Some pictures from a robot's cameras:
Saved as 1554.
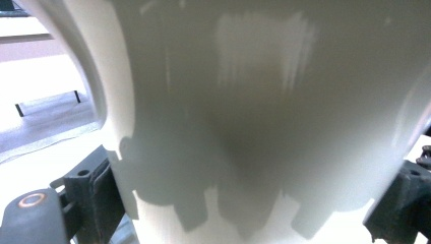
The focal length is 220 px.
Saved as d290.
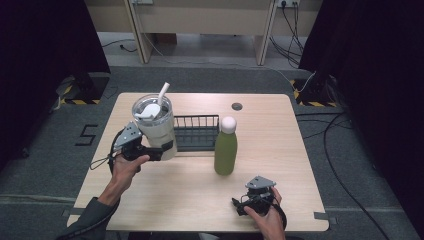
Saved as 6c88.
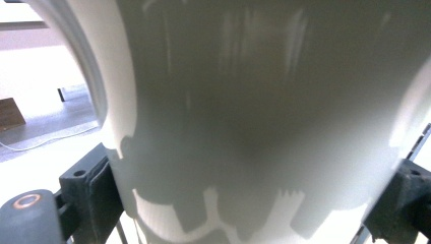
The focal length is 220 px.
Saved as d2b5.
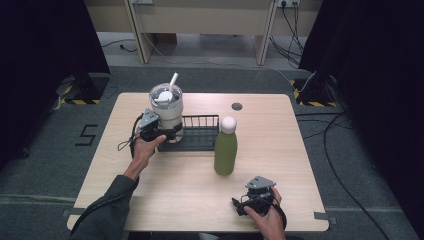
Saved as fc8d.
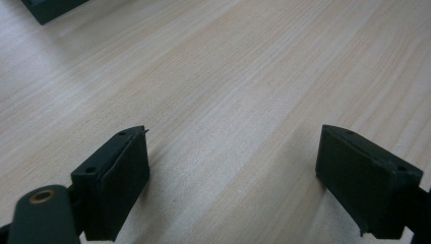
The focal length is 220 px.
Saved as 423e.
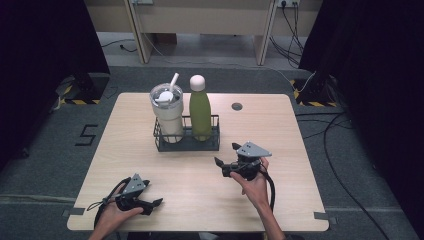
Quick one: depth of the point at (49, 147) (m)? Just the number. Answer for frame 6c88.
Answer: 0.31
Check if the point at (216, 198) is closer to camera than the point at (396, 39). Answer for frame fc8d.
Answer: yes
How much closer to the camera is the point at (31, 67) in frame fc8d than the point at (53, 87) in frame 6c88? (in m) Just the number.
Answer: 1.17
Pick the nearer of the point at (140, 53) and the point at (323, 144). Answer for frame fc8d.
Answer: point at (323, 144)
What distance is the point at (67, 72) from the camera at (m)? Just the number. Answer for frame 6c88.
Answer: 1.32
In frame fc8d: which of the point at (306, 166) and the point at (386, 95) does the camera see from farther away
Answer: point at (386, 95)
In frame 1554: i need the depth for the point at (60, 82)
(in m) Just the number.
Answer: 1.42
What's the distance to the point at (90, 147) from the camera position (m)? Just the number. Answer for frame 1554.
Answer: 0.40
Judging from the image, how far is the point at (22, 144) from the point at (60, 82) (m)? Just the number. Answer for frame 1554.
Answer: 0.51
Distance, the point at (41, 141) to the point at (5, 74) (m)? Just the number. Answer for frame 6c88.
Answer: 0.45
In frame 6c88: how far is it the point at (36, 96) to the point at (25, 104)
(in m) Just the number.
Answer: 0.17
